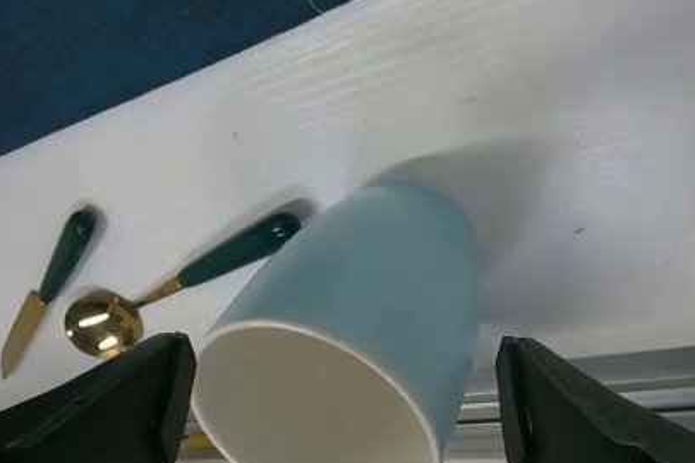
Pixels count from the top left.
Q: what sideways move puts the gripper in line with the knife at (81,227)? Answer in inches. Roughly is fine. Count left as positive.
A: 5
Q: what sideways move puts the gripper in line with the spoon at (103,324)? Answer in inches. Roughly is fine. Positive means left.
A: 5
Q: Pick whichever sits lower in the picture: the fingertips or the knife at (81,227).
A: the fingertips
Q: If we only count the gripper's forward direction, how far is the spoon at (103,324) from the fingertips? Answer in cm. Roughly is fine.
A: 13
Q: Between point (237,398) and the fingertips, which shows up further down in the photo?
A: point (237,398)
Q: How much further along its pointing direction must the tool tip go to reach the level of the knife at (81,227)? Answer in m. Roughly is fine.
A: 0.14
